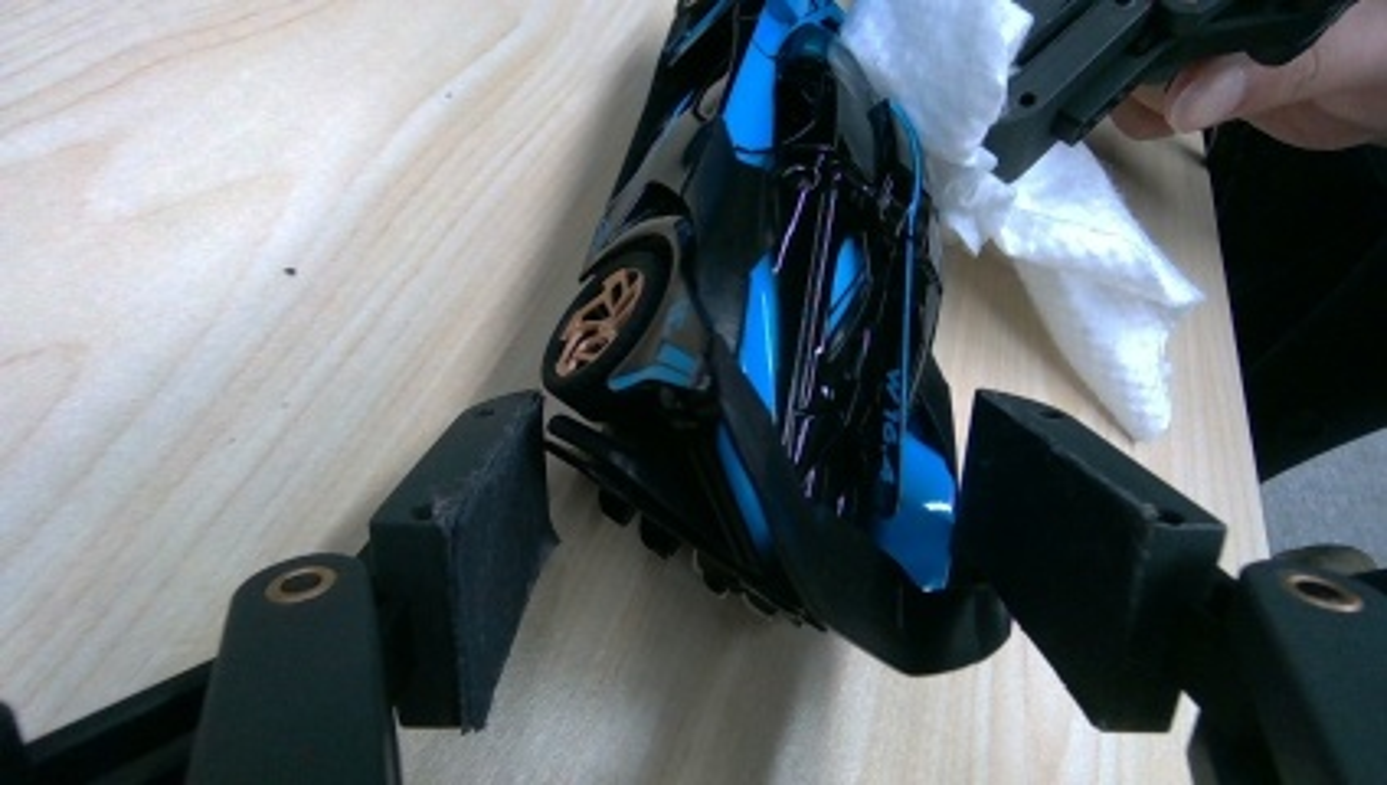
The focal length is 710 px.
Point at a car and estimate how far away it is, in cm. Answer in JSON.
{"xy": [737, 361], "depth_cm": 7.8}
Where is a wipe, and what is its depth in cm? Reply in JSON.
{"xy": [937, 47], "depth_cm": 12.1}
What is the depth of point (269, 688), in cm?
5.0
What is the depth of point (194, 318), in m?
0.104
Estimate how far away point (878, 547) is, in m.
0.084
